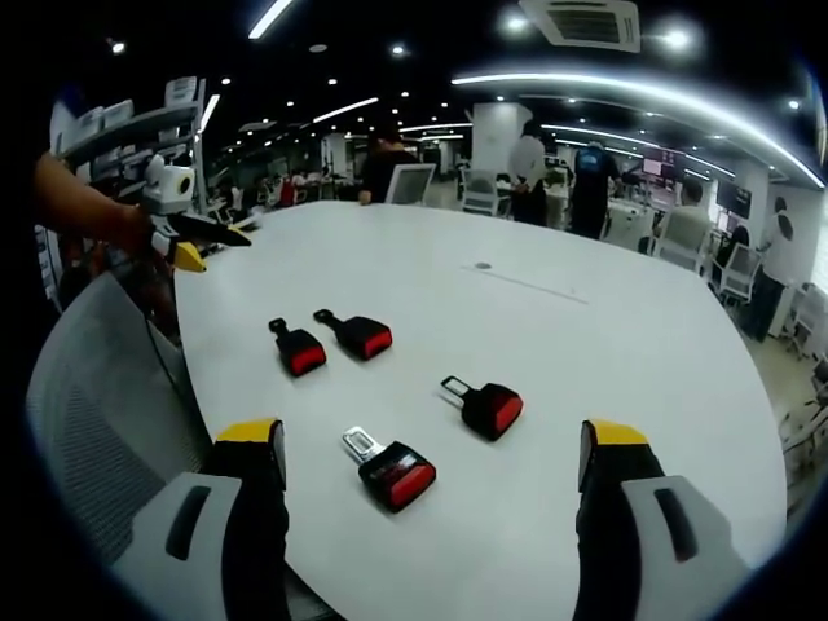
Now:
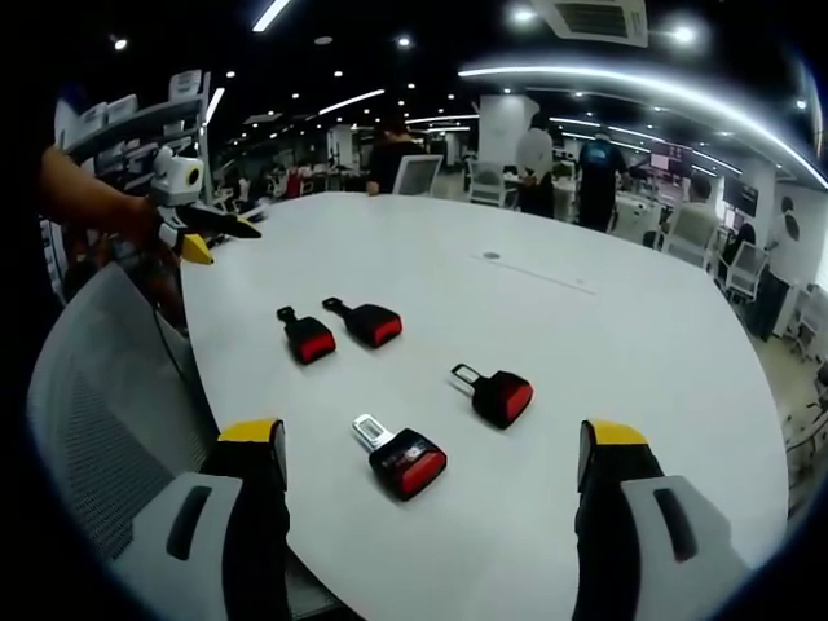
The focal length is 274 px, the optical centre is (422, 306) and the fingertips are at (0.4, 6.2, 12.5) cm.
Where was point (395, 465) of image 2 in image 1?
[384, 477]
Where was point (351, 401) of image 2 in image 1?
[341, 413]
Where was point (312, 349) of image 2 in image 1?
[303, 362]
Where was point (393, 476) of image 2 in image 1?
[383, 488]
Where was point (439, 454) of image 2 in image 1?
[428, 467]
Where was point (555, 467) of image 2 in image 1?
[548, 476]
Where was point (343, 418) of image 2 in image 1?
[334, 430]
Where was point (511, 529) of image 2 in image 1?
[503, 539]
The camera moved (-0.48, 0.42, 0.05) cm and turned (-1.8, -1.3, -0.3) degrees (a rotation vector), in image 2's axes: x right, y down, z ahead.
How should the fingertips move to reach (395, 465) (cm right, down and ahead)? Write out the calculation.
In image 1: (384, 477)
Lens distortion: too large to triangulate
Estimated depth: about 18.4 cm
Right of the camera: about -2.0 cm
Down from the camera: about 12.2 cm
From the fingertips = (right, down, depth) - fingertips = (-2.0, 12.2, 18.4) - (0.4, 6.2, 12.5) = (-2.4, 6.0, 5.9) cm
Would closing now pinch that exact spot? no
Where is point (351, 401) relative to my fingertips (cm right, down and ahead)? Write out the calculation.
In image 1: (341, 413)
Lens distortion: small
Corrected for the turn = (341, 413) rotated by (1.8, 1.3, 0.3) degrees = (348, 402)
Parallax in x = 348 - 351 = -3 px, too small to triangulate
Estimated depth: about 27.3 cm
Right of the camera: about -7.6 cm
Down from the camera: about 10.1 cm
From the fingertips = (right, down, depth) - fingertips = (-7.6, 10.1, 27.3) - (0.4, 6.2, 12.5) = (-8.0, 3.9, 14.8) cm
Would closing now pinch that exact spot? no
